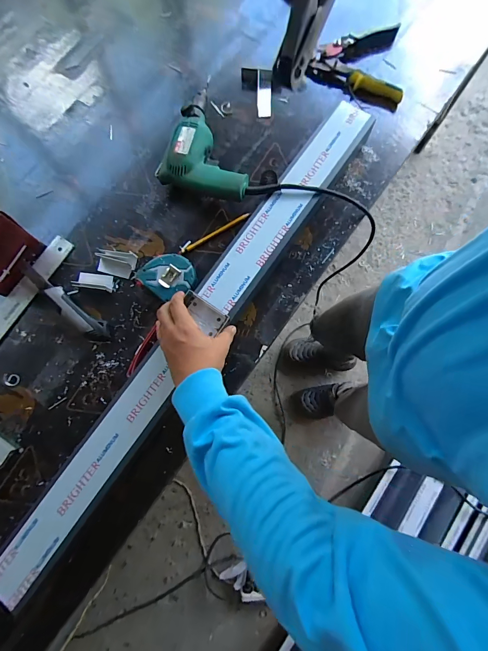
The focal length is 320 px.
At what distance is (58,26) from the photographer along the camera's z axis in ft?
2.22

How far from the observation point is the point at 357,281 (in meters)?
1.34

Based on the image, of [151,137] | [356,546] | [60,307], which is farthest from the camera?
[151,137]

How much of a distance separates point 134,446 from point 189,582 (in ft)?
3.22

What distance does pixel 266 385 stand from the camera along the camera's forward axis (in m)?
1.26

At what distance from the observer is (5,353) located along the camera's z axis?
0.53m

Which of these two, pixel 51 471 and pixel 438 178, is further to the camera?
pixel 438 178

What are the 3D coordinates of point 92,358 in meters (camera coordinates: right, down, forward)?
(-0.251, 0.054, 0.531)

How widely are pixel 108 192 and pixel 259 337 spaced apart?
1.282 ft

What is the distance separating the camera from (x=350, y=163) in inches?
23.12

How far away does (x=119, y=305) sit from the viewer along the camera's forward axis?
0.54 m

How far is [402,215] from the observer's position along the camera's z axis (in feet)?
4.58

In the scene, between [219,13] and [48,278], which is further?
[219,13]

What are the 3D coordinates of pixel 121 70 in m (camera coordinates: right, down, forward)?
(-0.246, -0.512, 0.643)

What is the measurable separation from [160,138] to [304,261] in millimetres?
358

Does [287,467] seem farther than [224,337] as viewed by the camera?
No

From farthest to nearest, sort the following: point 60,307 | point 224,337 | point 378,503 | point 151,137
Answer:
point 378,503
point 151,137
point 60,307
point 224,337

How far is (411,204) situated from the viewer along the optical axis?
1.41m

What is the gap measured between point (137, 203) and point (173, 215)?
7.1cm

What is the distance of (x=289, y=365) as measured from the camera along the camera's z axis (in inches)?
51.24

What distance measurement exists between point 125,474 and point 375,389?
39.9 cm

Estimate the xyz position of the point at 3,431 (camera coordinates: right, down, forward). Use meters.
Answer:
(-0.380, 0.167, 0.507)

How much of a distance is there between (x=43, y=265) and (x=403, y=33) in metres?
0.83
